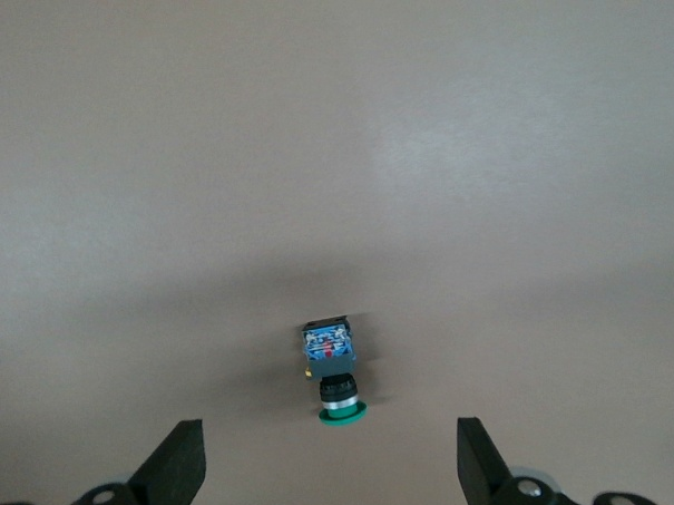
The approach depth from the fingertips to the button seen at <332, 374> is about 0.159 meters.
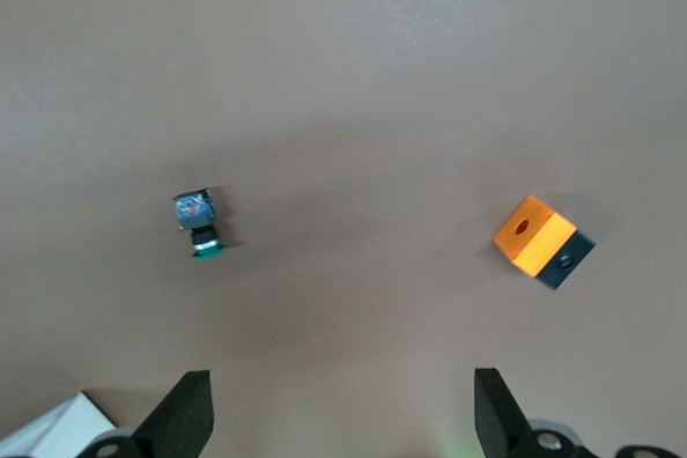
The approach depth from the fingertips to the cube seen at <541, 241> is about 0.324 meters.
